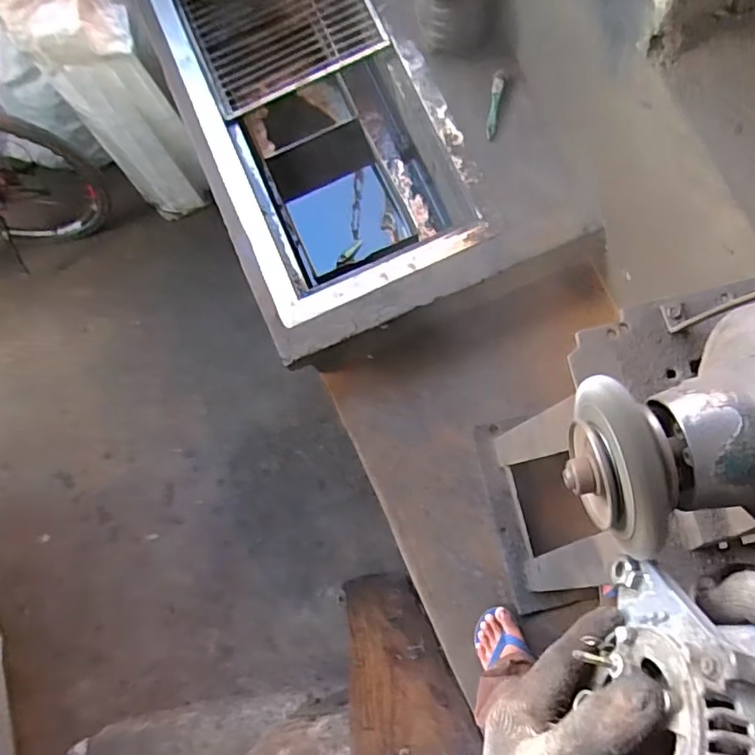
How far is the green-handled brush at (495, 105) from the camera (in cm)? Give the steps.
Edge pixels: (502, 70), (487, 140)
True size across the view ≈ 15.9 cm
Size in pixels = sqrt((502 - 487)^2 + (140 - 70)^2) = 72 px
Focal length ≈ 560 px
Depth = focal length * true size / size in pixels = 560 * 15.9 / 72 = 123.7 cm
